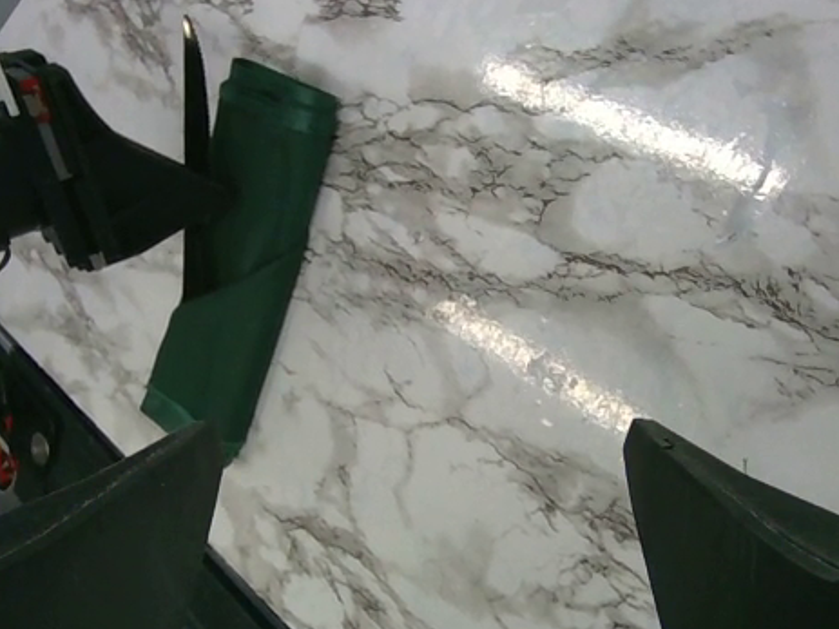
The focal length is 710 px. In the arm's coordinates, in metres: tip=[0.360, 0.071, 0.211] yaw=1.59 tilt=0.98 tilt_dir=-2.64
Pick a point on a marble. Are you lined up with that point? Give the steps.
Marble: at (680, 164)
Going straight down, the gripper lands at: (686, 371)
Gap right in the picture ≈ -0.002 m
Gap up in the picture ≈ 0.090 m
Picture right, in the arm's axes = (cos(yaw), sin(yaw)) = (cos(1.59), sin(1.59)) = (-0.019, 1.000)
Picture up, in the arm's axes = (-sin(yaw), cos(yaw)) = (-1.000, -0.019)
Move = gap right × picture right + gap up × picture up = -0.002 × (-0.019, 1.000) + 0.090 × (-1.000, -0.019) = (-0.090, -0.004) m
New position = tip + move = (0.360, 0.071) + (-0.090, -0.004) = (0.270, 0.067) m
Distance to move = √((-0.090)² + (-0.004)²) = 0.090 m
Lined up (within 0.02 m)? 0.090 ≥ 0.02, so no
